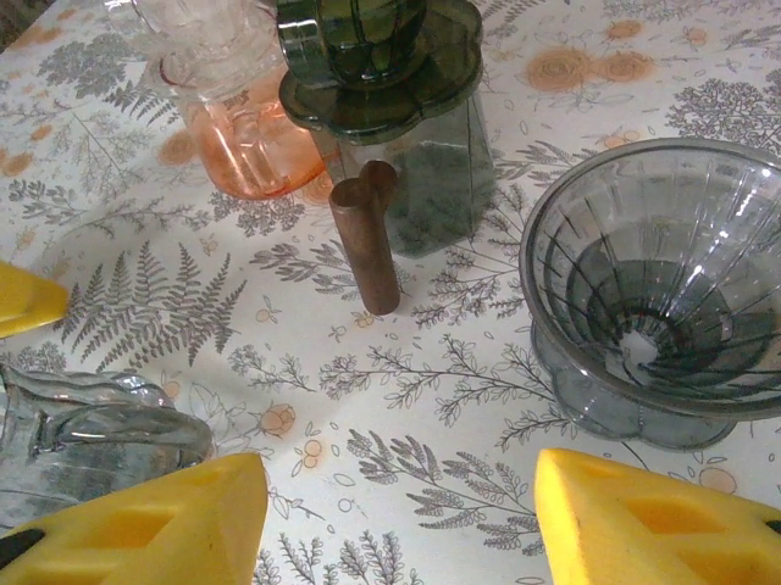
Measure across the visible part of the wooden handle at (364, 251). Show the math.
Physical span ≈ 7.1 cm
Edges: (363, 168), (366, 309)
Span in the image = sqrt((366 - 363)^2 + (309 - 168)^2) = 141 px
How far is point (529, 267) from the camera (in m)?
0.171
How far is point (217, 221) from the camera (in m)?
0.332
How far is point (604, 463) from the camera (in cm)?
8.3
